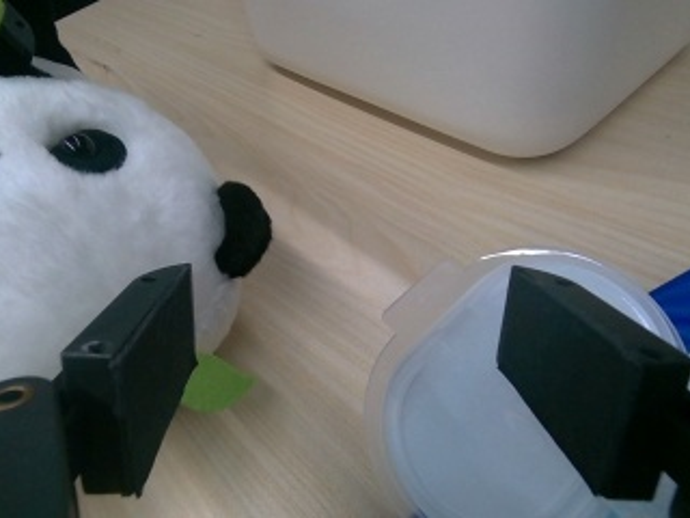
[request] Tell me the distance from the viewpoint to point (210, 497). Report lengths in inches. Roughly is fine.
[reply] 6 in
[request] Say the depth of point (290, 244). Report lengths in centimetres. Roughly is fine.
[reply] 23 cm
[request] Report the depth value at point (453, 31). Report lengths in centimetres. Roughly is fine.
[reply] 20 cm
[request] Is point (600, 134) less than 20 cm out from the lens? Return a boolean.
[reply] False
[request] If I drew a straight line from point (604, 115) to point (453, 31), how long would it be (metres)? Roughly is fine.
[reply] 0.09 m
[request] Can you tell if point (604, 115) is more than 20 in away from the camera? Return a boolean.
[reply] False
